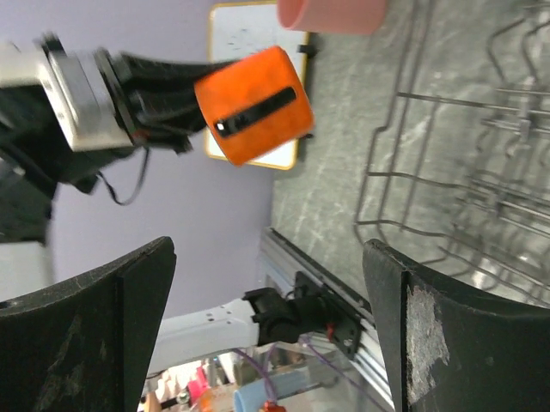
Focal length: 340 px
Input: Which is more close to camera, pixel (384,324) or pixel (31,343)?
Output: pixel (31,343)
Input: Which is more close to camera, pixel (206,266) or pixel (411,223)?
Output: pixel (411,223)
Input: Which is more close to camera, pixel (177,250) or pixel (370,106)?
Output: pixel (370,106)
